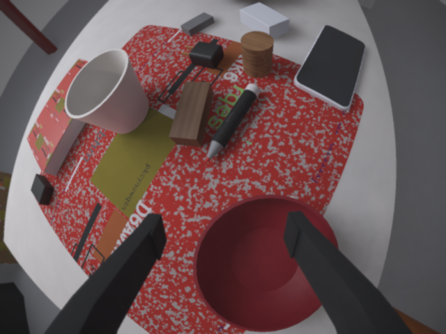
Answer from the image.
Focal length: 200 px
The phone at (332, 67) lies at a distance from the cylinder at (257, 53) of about 0.107 m.
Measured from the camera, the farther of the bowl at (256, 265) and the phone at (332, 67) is the phone.
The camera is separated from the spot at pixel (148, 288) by 0.178 m.
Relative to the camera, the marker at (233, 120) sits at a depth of 0.193 m.
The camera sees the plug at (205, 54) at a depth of 0.211 m.
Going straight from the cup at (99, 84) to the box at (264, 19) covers 0.238 m.
